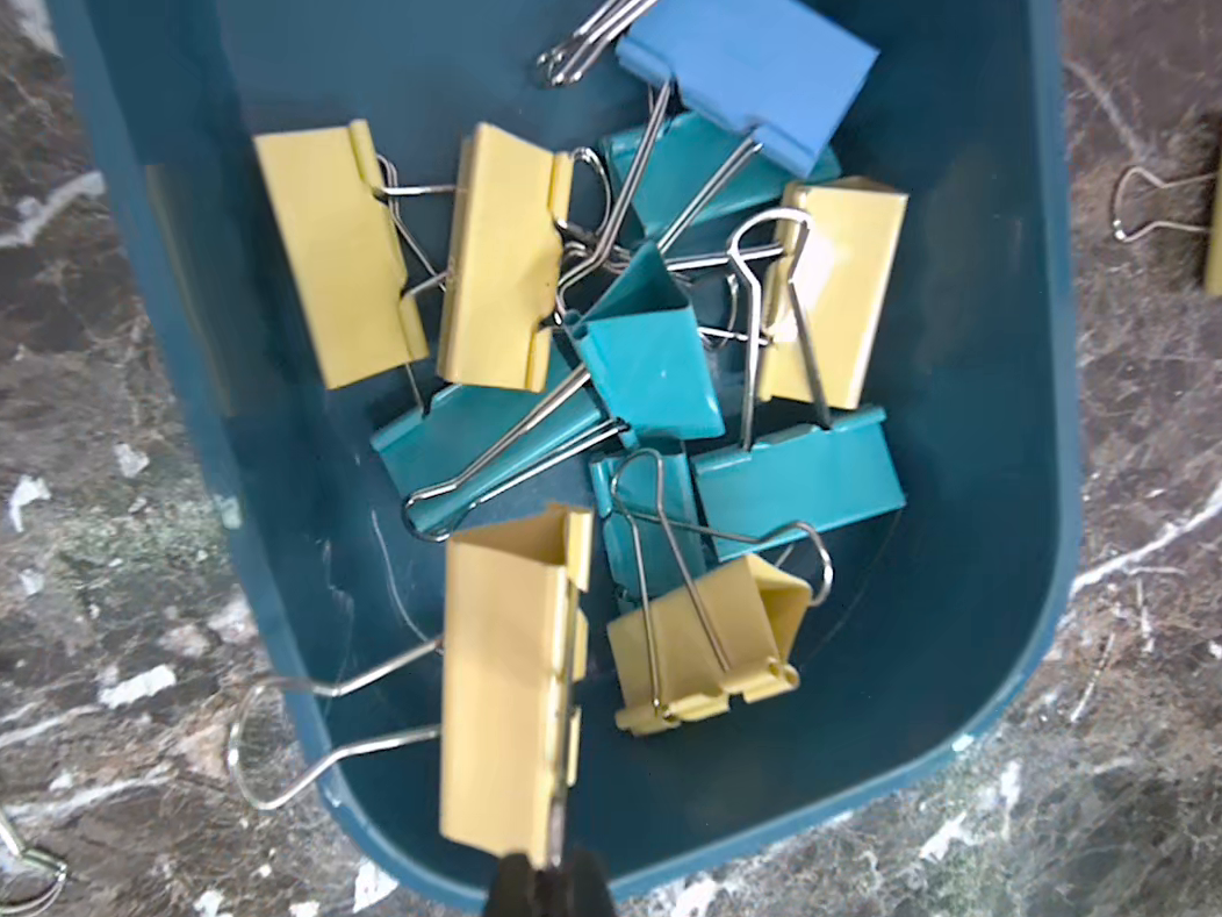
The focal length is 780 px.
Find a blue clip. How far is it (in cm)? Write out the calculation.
Position in the image: (810, 474)
Edge pixels: (704, 510), (889, 457)
Size in pixels = √((889 − 704)² + (510 − 457)²) = 192 px
Actual size ≈ 5.1 cm
Depth = focal length × actual size / size in pixels = 780 × 5.1 / 192 = 20.7 cm
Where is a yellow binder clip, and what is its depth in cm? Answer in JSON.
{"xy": [702, 649], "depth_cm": 17.7}
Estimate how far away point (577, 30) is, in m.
0.18
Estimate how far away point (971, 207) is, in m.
0.16
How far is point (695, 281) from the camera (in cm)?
19.6
